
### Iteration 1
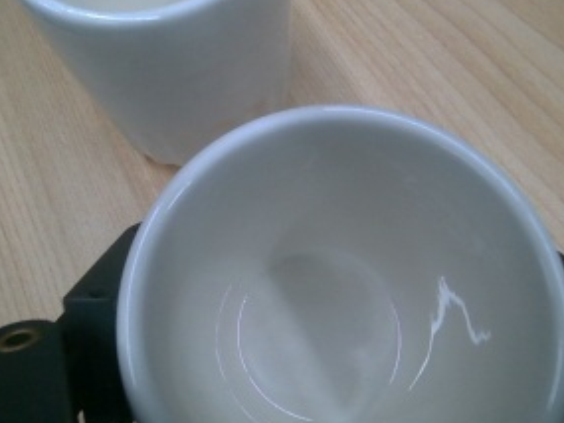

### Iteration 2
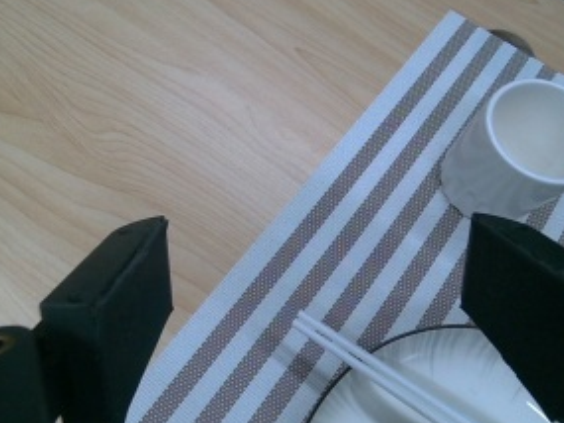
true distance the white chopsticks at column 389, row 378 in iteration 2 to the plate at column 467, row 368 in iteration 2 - 5.5 cm.
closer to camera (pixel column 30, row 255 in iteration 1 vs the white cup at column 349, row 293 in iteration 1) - The white cup at column 349, row 293 in iteration 1.
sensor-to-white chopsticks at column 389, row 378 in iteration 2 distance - 20.4 cm.
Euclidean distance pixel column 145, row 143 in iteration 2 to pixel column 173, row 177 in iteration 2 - 3.2 cm.
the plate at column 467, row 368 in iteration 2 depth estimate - 22.9 cm.
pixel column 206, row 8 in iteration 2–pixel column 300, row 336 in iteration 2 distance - 24.9 cm.
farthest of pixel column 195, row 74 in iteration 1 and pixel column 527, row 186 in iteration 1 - Pixel column 527, row 186 in iteration 1.
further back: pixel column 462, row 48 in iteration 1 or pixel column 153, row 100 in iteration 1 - Pixel column 462, row 48 in iteration 1.
